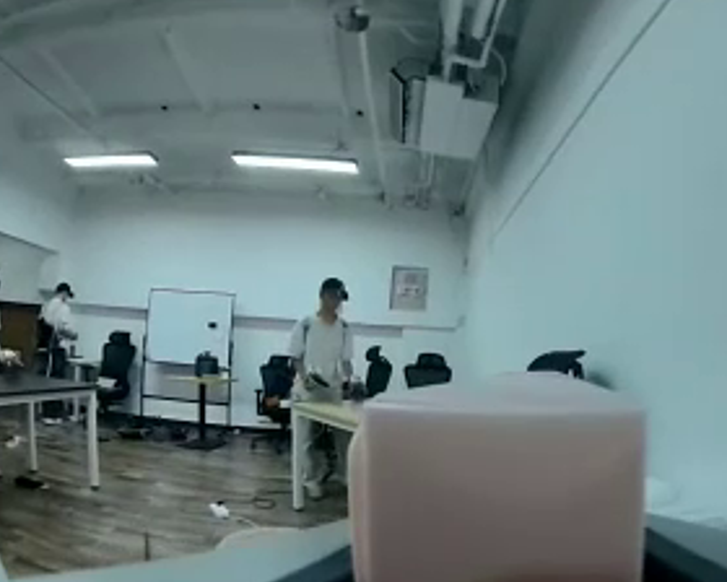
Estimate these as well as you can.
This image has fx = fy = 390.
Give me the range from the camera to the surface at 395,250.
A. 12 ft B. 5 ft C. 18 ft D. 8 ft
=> C. 18 ft
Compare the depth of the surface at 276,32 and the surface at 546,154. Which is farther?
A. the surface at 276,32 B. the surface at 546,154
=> A. the surface at 276,32
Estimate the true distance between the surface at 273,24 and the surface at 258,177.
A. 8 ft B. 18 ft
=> A. 8 ft
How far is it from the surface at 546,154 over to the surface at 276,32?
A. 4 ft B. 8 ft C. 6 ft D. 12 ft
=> B. 8 ft
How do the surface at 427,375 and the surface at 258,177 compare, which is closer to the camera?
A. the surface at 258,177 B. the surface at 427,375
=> B. the surface at 427,375
